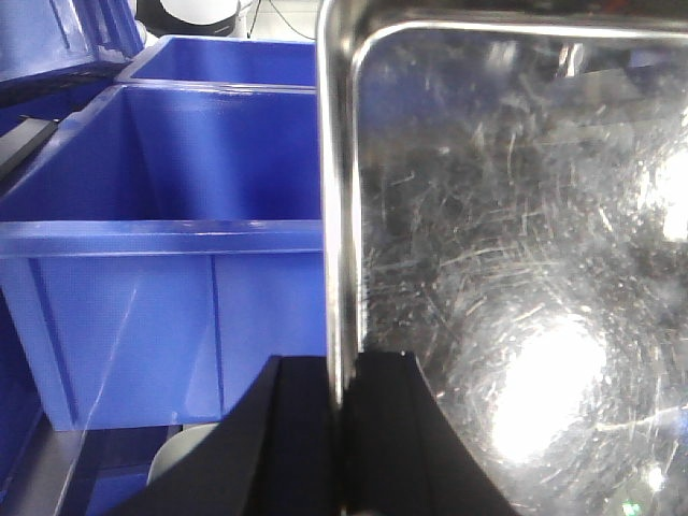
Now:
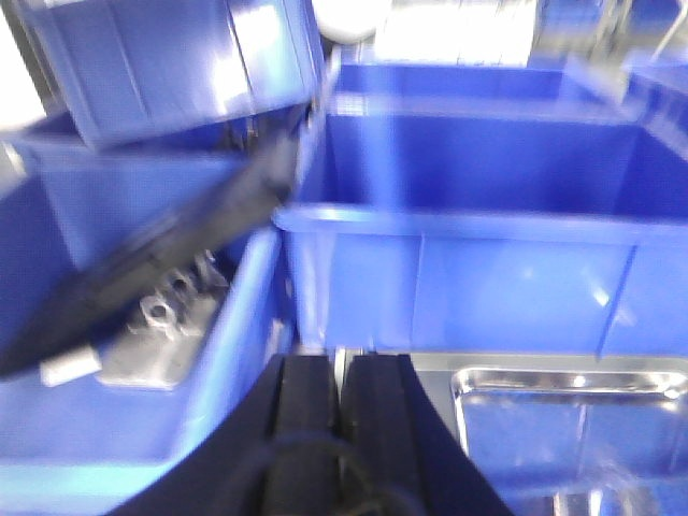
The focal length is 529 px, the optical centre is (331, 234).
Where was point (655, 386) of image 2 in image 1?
hidden
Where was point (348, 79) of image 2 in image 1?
[180, 57]
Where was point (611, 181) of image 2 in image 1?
hidden
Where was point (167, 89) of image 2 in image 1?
out of view
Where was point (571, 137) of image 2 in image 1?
hidden
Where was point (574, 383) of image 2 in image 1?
hidden
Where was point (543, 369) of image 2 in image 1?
hidden
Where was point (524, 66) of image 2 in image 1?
hidden
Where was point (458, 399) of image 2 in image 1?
hidden
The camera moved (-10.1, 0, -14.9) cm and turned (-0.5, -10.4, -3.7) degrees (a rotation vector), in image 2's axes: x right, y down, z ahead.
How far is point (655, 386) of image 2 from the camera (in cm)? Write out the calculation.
In image 1: hidden, so can't triangulate
Depth by eye ≈ 51.3 cm
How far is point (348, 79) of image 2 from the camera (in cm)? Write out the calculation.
In image 1: (180, 57)
Lens distortion: small
Without the rotation = (180, 57) rotated by (0.5, 10.4, 3.7) degrees = (291, 52)
Disparity in x = 291 − 348 = -57 px
Pixels from centre = 291 − 331 = -40 px
Depth = (focal length × move right − pixels from centre × move ahead) / disparity = (529 × (-10.1) − (-40) × (-14.9)) / (-57) = (-5342.9 − 596) / (-57) = -5938.9 / (-57) = 104.2 cm
